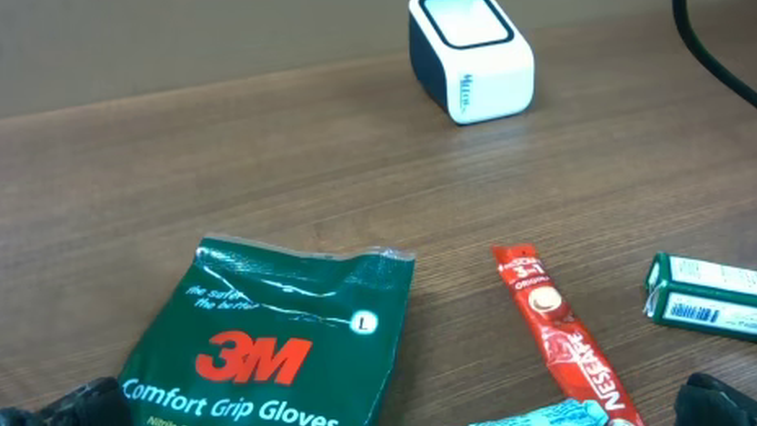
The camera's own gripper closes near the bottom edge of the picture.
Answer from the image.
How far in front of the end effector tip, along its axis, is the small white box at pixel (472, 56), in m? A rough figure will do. 0.41 meters.
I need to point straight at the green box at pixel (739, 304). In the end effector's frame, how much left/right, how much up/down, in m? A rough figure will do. 0.18 meters to the right / 0.09 meters down.
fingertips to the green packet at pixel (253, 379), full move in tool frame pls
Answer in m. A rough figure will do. 0.07 meters to the left / 0.11 meters down / 0.12 meters forward.
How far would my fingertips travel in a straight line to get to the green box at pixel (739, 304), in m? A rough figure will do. 0.26 meters.
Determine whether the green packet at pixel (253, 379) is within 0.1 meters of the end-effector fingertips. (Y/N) N.
